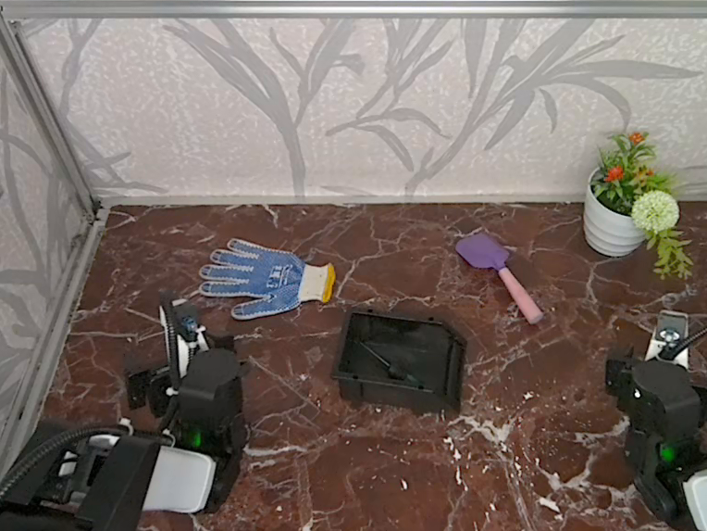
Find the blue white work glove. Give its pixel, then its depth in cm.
(271, 282), 111.7 cm
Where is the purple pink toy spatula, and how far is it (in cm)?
(477, 247), 116.9 cm
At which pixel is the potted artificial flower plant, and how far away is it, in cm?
(634, 204), 103.8 cm
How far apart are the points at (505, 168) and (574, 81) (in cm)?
20.4
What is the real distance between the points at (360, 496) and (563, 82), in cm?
70.9
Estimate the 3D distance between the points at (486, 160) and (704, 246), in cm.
40.5
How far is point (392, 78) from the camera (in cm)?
109.0
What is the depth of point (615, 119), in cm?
115.6
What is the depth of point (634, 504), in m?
0.89
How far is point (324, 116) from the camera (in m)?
1.14
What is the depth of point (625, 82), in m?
1.10
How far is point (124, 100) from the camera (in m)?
1.11
